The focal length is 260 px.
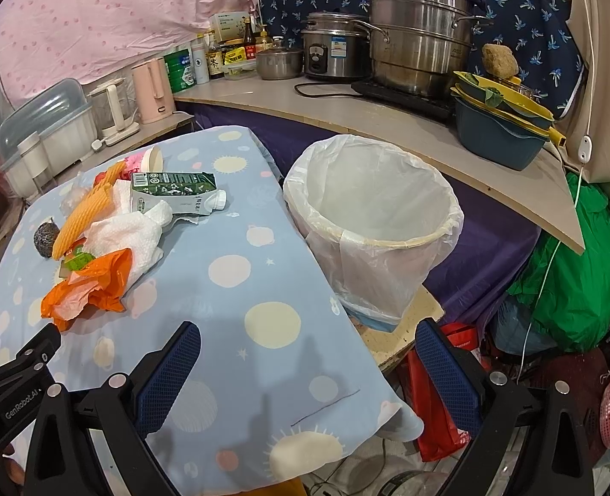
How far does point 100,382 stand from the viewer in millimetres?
183

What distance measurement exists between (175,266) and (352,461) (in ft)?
2.706

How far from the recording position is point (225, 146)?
1.630ft

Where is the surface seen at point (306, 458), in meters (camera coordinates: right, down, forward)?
(0.001, 0.167, 0.163)

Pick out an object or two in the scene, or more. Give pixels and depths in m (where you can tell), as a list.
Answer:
- green bag [577, 270]
- white liner [372, 210]: 0.513 m
- orange bag [90, 288]: 0.202 m
- counter [350, 112]: 0.539 m

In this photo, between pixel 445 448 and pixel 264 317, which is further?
pixel 445 448

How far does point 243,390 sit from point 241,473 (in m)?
0.075

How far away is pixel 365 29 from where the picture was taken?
49.3 centimetres

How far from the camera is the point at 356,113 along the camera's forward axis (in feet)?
1.752

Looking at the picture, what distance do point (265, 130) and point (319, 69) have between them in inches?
11.44

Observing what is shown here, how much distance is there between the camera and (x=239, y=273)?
0.945ft

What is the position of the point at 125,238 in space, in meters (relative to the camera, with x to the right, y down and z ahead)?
(-0.217, -0.012, 0.268)

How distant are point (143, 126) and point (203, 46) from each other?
17.34 inches

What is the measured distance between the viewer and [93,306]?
9.62 inches

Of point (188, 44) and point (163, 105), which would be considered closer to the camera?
point (163, 105)

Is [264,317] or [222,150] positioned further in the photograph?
[222,150]

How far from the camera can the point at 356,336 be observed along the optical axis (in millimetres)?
243

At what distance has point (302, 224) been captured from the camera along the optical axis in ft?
1.067
